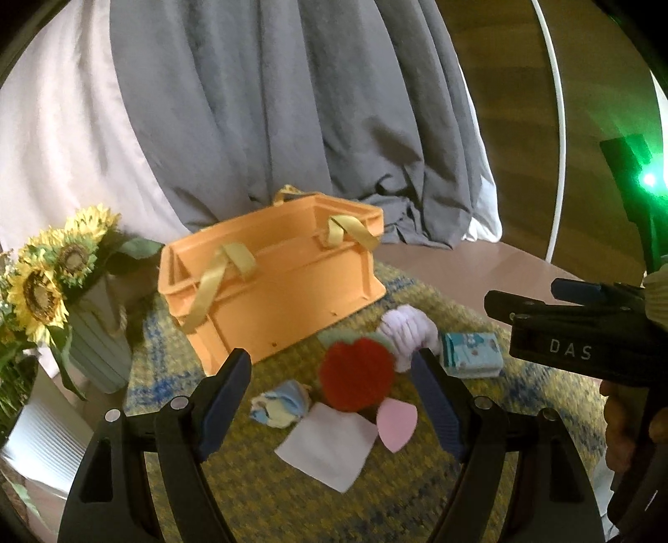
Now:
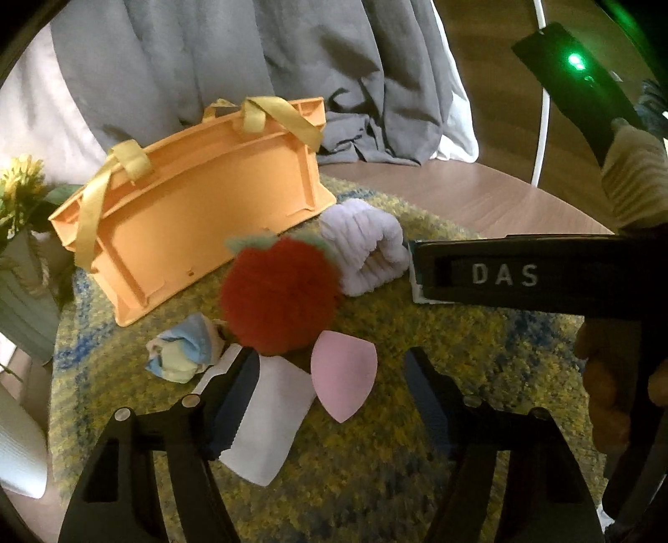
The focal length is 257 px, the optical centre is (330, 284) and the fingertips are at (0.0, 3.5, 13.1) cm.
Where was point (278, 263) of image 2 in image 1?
[358, 354]
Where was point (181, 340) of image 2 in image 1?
[283, 398]
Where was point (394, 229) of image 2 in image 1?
[432, 331]
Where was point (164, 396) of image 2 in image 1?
[259, 436]
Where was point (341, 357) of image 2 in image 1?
[397, 414]
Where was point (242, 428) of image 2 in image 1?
[329, 457]
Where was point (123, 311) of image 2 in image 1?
[214, 367]
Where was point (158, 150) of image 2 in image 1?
[263, 256]
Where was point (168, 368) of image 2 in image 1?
[273, 417]
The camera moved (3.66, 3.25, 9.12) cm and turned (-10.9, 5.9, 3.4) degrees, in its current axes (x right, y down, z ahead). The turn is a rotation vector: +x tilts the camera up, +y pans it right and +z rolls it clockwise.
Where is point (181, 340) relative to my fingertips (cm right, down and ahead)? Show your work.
Match in image 1: (283, 398)
Lens distortion: too large to triangulate
Depth: about 15.1 cm
Right of the camera: about -10.2 cm
Down from the camera: about 3.8 cm
Offset = (right, down, depth) - fingertips = (-10.2, 3.8, 15.1) - (0.0, 3.5, 13.1) = (-10.2, 0.3, 2.0) cm
Between the fingers? no
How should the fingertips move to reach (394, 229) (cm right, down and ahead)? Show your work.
Match in image 1: (432, 331)
Lens distortion: too large to triangulate
Depth: about 17.6 cm
Right of the camera: about 4.5 cm
Down from the camera: about -3.9 cm
Offset = (right, down, depth) - fingertips = (4.5, -3.9, 17.6) - (0.0, 3.5, 13.1) = (4.5, -7.4, 4.5) cm
Between the fingers? no
